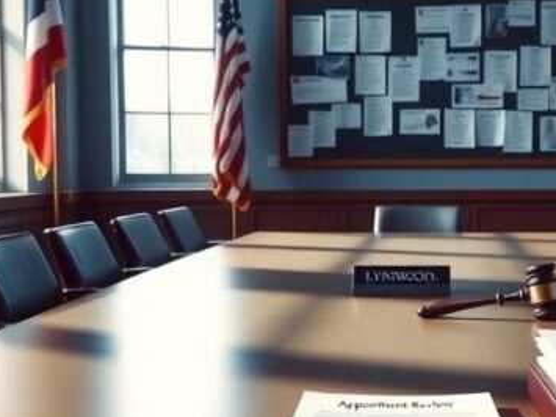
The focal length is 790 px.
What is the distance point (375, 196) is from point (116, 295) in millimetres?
3676

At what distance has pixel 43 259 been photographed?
239 centimetres

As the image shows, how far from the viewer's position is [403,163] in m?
5.48

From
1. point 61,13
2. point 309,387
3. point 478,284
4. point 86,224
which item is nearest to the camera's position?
point 309,387

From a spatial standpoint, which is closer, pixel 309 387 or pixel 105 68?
pixel 309 387

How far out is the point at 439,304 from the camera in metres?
1.61

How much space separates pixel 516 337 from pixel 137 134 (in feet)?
15.4

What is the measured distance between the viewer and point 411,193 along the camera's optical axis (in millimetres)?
5456

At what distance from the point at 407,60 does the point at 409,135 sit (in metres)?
0.53

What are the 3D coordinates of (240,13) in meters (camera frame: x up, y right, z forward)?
(1.37, -0.25, 5.55)

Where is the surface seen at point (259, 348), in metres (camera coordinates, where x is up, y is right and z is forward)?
(-0.24, -0.03, 1.40)

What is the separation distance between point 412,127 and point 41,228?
2525mm

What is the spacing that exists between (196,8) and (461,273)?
13.2 ft

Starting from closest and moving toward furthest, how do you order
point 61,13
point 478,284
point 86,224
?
point 478,284 → point 86,224 → point 61,13

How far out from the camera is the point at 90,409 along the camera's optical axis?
1096 millimetres

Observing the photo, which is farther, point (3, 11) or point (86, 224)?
point (3, 11)

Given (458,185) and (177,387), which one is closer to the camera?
(177,387)

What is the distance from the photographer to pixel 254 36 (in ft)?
18.5

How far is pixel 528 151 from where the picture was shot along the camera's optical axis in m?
5.30

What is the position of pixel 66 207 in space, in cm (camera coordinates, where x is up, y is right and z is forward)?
(1, -139, 553)

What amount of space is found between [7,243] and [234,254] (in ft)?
2.64

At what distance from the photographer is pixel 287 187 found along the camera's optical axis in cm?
561

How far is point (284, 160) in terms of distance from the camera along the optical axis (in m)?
5.61
